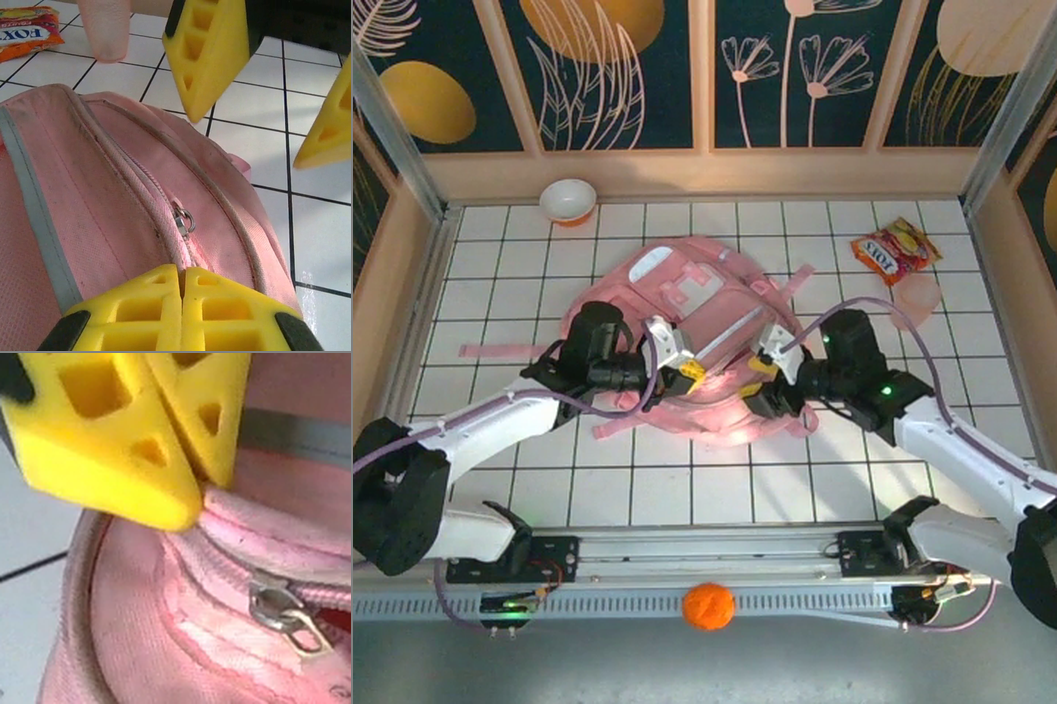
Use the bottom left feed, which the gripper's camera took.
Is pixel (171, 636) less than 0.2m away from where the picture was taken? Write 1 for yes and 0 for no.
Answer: 1
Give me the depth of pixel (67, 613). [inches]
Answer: roughly 6.3in
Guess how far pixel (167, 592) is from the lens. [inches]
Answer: roughly 5.9in
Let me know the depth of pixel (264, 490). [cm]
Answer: roughly 15.0cm
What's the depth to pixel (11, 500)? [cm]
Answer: roughly 35.1cm
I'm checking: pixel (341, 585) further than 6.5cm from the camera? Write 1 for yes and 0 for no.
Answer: 1
